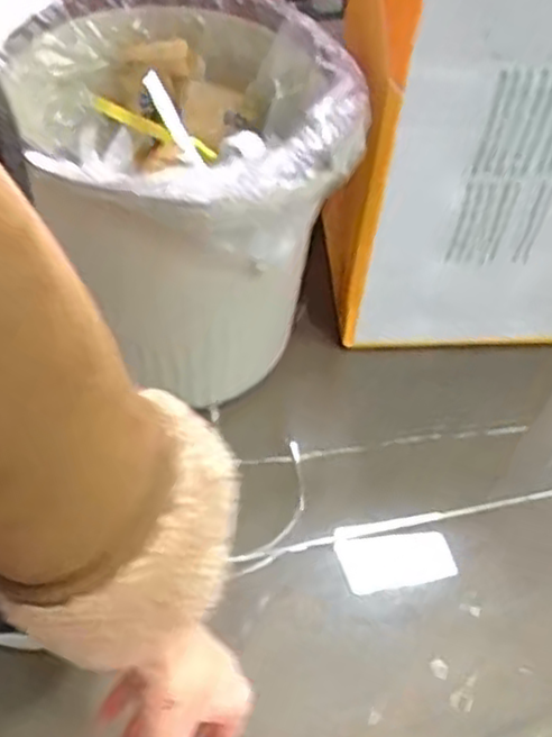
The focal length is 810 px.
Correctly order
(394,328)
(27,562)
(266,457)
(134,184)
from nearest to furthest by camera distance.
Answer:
1. (27,562)
2. (134,184)
3. (266,457)
4. (394,328)

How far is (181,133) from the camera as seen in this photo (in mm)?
690

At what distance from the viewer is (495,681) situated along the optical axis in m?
0.610

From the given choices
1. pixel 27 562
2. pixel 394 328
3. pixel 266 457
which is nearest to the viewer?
pixel 27 562

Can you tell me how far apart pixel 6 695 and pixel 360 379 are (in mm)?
415

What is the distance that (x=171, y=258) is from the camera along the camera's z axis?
58.9cm

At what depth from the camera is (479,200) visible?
69.2 centimetres

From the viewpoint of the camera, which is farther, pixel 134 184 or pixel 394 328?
pixel 394 328

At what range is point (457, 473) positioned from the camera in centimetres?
73.1

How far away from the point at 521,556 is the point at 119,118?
50.0 cm

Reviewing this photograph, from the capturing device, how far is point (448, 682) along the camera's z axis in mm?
611

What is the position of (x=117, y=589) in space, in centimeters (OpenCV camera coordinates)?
(-6.7, 9.3, 33.1)

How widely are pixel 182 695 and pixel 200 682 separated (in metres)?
0.012

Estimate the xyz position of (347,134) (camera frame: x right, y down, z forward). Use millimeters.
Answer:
(48, -155, 573)

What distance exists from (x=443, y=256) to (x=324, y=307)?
0.404 feet

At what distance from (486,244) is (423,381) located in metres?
0.137

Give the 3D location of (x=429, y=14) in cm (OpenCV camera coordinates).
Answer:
(11.7, -26.7, 66.1)

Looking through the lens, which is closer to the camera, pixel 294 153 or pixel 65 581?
pixel 65 581

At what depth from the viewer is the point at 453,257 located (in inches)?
29.57

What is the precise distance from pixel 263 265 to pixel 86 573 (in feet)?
1.079

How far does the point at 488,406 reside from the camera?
76.5 centimetres

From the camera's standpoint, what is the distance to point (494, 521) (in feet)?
2.301
